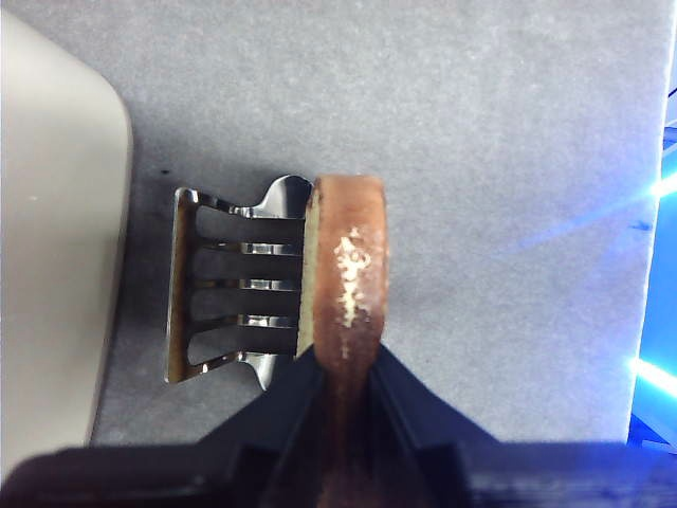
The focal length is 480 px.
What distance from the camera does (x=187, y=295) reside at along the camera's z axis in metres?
0.26

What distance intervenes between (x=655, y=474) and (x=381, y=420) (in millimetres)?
50

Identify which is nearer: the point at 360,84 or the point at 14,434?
the point at 14,434

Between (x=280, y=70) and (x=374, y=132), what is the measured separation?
0.205 ft

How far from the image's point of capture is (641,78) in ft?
0.81

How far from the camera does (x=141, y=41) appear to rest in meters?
0.27

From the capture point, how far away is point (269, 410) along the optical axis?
9.0 centimetres

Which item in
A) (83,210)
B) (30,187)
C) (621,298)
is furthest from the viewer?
(621,298)

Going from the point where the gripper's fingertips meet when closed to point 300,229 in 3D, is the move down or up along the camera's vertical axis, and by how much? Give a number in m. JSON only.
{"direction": "up", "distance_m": 0.041}

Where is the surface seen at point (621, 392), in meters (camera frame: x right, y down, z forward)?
(0.139, 0.069, 0.243)

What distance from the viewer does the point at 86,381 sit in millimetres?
233

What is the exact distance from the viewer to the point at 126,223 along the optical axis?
0.25 m

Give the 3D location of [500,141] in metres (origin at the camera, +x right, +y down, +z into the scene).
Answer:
(0.081, -0.059, 0.252)

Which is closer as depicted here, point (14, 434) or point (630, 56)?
point (14, 434)

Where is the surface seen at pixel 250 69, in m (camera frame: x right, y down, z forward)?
(-0.053, -0.102, 0.265)

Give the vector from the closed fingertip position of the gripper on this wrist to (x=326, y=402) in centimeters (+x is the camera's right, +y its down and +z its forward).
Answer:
(-0.4, 0.6, -2.7)

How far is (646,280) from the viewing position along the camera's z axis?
24.4 cm

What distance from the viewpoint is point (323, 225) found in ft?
0.34

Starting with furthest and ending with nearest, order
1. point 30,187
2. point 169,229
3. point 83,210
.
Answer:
point 169,229, point 83,210, point 30,187

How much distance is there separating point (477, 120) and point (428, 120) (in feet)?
0.08

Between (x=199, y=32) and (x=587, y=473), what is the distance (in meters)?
0.28

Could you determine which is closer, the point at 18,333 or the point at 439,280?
the point at 18,333

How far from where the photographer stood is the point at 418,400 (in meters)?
0.09

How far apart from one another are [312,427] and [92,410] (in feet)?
0.65

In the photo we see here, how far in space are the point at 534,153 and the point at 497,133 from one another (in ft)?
0.07

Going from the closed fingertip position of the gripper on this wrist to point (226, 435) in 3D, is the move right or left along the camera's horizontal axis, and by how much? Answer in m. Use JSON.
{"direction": "left", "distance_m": 0.020}

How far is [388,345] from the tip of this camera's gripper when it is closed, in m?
0.12
